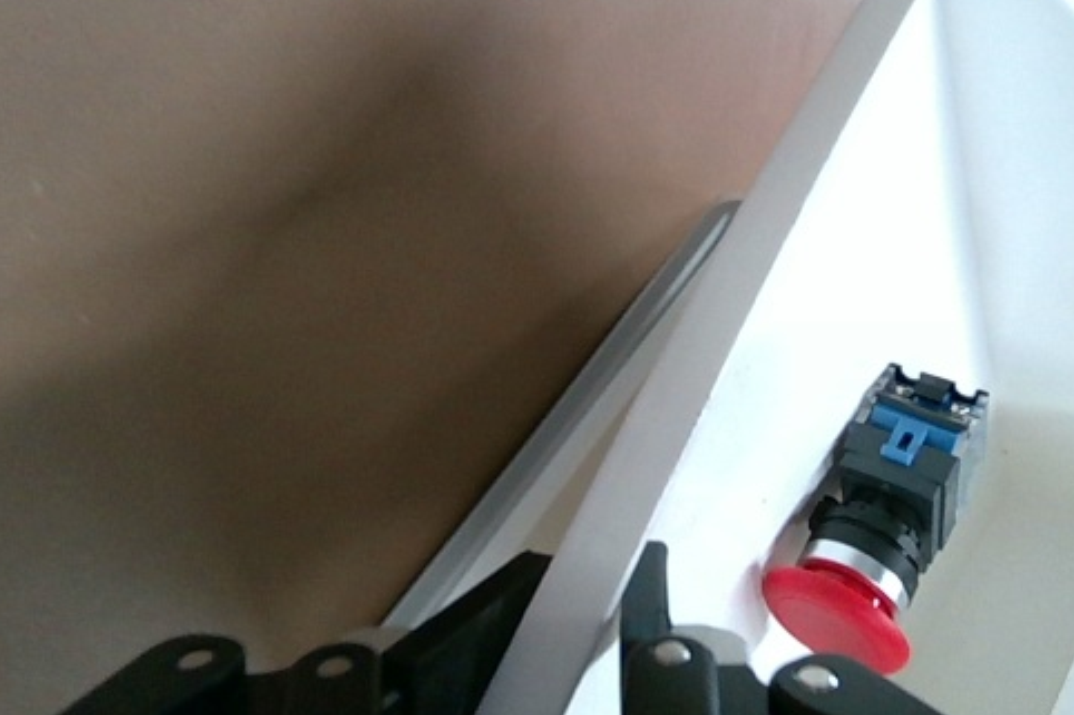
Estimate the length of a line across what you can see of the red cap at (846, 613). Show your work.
Actual size ≈ 3.6 cm
Opposite edges: (763, 587), (901, 631)
Apparent size = sqrt((901 - 763)^2 + (631 - 587)^2) = 145 px
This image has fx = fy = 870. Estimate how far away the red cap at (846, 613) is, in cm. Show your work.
Distance from the camera = focal length * actual size / apparent size = 870 * 3.6 / 145 = 21.6 cm
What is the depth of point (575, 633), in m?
0.130
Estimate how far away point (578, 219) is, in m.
0.338
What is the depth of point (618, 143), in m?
0.339
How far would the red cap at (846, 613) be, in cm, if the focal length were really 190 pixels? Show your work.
Distance from the camera = focal length * actual size / apparent size = 190 * 3.6 / 145 = 4.7 cm
